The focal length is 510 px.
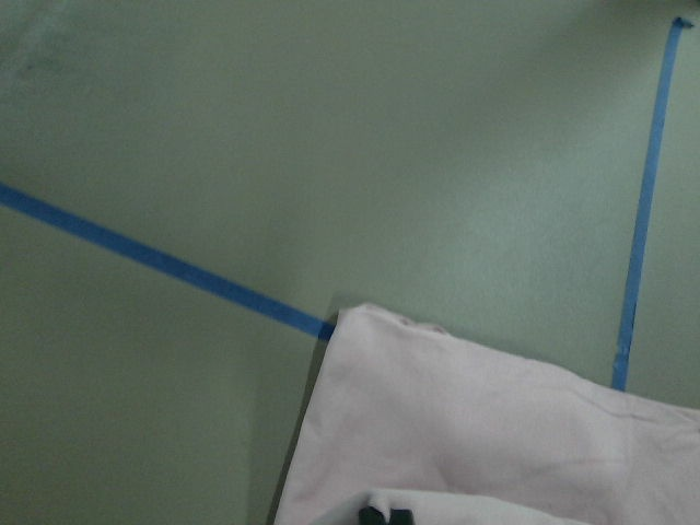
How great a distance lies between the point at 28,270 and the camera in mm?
260

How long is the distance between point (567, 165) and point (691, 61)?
16.2 centimetres

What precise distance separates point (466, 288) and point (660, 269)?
145 millimetres

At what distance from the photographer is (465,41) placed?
0.357 metres

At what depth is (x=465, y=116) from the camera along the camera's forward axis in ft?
1.118

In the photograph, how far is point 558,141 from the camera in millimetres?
353

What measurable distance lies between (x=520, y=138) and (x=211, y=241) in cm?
21.6

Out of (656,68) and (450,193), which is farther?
(656,68)

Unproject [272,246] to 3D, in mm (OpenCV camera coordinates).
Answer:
(-44, -11, 289)

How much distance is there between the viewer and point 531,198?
1.103 ft

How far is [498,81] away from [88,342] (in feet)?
1.001

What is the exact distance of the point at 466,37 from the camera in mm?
358

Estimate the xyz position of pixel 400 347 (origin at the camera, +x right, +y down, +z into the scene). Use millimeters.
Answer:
(29, 47, 292)

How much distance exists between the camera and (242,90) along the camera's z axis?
1.017ft

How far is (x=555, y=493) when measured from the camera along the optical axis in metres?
0.291

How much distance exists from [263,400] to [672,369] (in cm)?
26.1

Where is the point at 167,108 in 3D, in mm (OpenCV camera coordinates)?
(-107, -92, 297)

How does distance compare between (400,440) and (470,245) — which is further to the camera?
(470,245)

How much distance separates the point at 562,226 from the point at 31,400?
0.322 m

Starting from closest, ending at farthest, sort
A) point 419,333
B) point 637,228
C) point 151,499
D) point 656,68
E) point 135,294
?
point 151,499 → point 135,294 → point 419,333 → point 637,228 → point 656,68

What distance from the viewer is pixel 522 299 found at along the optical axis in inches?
12.49

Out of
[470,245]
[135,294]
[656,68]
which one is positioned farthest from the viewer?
[656,68]

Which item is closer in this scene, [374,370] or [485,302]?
[374,370]
